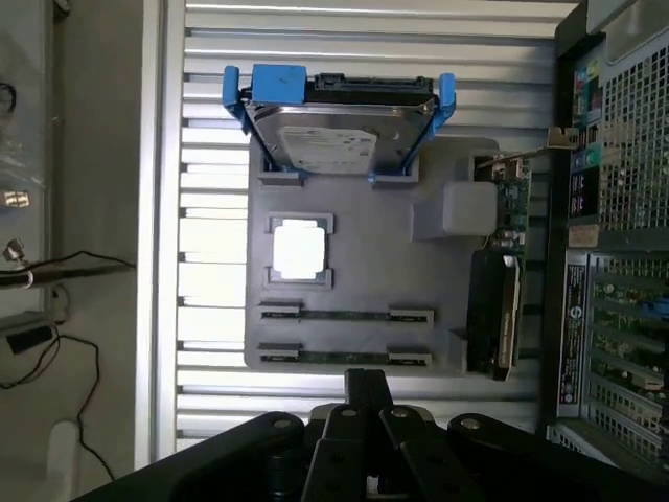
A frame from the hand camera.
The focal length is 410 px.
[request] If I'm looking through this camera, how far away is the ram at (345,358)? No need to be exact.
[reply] 0.35 meters.
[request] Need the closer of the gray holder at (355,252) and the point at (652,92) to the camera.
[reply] The point at (652,92).
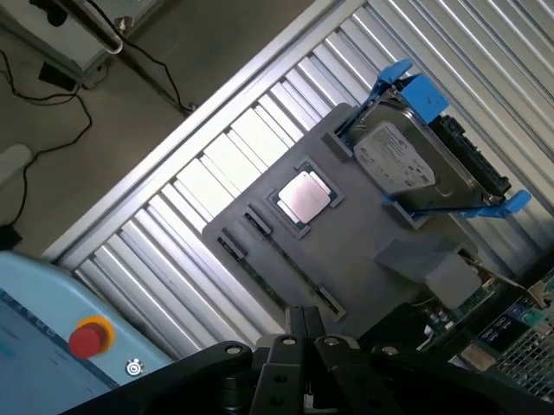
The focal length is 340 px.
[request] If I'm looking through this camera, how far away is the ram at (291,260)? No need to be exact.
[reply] 0.35 meters.
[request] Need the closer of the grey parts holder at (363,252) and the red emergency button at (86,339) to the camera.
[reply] The red emergency button.
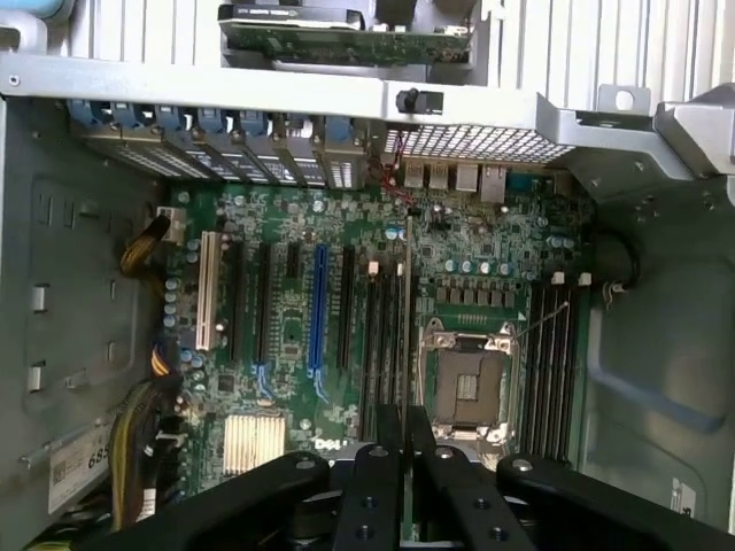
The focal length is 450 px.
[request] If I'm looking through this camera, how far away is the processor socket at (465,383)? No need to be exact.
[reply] 0.34 meters.
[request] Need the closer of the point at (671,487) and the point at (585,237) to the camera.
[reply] The point at (671,487).
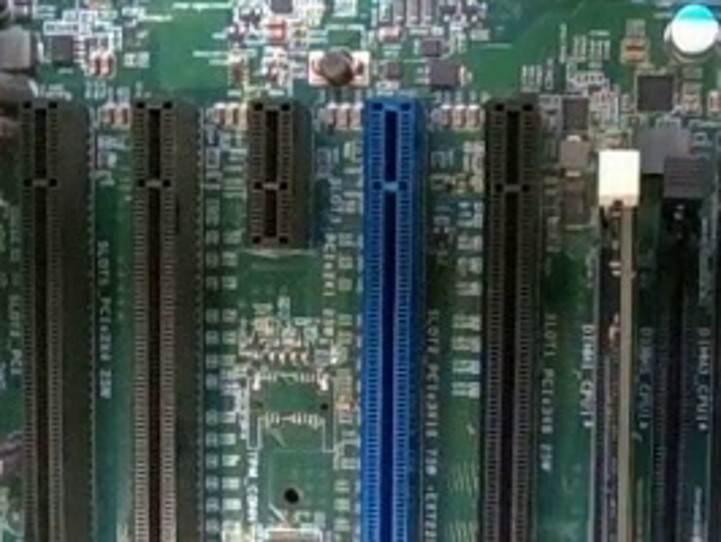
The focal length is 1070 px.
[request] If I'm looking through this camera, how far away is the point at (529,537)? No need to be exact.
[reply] 0.18 meters.
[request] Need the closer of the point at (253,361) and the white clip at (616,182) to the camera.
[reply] The white clip at (616,182).
